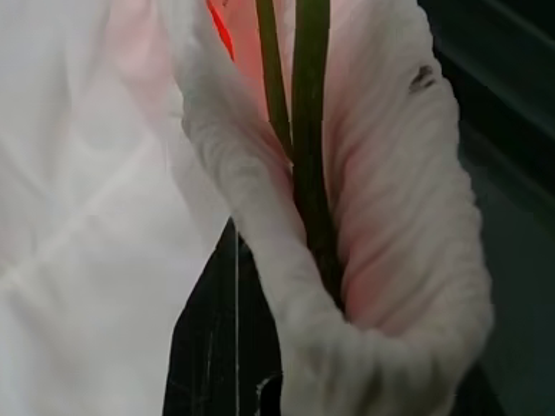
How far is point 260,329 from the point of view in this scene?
68 mm

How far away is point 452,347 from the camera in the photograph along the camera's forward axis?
0.231 ft

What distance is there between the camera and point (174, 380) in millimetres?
65

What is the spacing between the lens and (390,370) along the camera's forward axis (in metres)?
0.07

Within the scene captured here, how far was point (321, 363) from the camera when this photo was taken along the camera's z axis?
0.214 ft

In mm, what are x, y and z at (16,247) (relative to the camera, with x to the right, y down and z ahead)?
(-127, 19, 273)

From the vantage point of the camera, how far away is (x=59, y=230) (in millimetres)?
273

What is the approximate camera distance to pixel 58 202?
0.27m

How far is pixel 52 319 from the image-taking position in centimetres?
26.0

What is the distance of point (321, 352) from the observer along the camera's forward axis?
65mm

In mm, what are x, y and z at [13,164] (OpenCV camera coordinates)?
(-133, -22, 280)
